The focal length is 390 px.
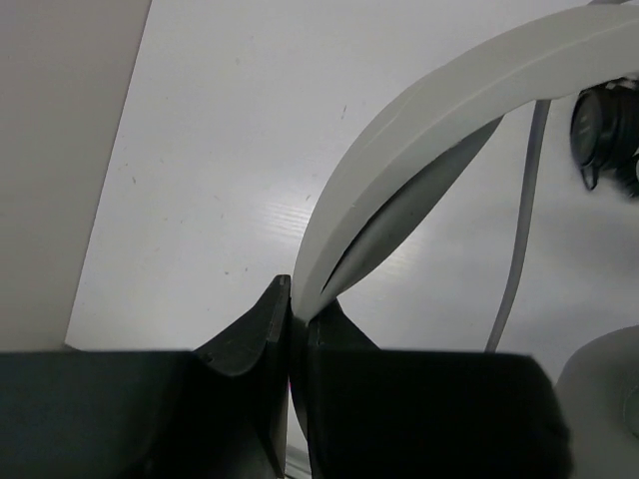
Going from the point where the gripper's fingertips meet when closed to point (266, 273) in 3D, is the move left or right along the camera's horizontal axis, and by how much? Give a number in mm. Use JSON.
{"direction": "left", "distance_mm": 55}

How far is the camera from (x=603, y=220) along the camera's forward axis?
35.9 centimetres

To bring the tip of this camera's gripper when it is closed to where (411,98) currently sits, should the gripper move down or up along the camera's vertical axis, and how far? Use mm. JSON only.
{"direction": "up", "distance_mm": 49}

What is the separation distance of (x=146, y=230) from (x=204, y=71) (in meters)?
0.21

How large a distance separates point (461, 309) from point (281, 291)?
314 millimetres

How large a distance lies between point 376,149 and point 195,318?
1.427 feet

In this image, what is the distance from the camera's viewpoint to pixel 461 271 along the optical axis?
0.39 metres

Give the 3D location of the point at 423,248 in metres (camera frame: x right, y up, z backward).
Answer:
(0.107, -0.006, -0.404)

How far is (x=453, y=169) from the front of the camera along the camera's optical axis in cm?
9.5

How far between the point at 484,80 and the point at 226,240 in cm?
42.0

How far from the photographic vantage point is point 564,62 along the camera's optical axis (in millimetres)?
70

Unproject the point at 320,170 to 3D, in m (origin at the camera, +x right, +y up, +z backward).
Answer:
(0.002, 0.082, -0.440)

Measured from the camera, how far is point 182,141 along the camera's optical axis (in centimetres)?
49.4

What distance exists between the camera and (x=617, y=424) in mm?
345

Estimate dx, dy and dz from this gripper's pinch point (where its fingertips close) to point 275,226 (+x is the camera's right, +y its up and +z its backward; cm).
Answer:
(-4.5, 3.6, -30.3)

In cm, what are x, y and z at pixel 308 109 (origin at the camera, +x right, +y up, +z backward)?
(-1.3, 15.4, -44.9)

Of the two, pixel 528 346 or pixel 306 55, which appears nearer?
pixel 528 346

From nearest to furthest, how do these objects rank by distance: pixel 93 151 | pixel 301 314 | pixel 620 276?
1. pixel 301 314
2. pixel 620 276
3. pixel 93 151

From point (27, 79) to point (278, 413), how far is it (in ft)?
1.55

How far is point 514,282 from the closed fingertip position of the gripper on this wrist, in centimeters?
30.1

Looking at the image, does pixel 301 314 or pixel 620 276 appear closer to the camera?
pixel 301 314

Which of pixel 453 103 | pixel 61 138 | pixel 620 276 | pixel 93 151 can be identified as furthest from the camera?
pixel 93 151

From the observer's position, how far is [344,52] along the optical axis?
1.445 ft

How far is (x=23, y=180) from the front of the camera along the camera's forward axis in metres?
0.42

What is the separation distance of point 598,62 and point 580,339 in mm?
368

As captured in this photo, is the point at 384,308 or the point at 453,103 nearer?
the point at 453,103

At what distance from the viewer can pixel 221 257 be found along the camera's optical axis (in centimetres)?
46.9
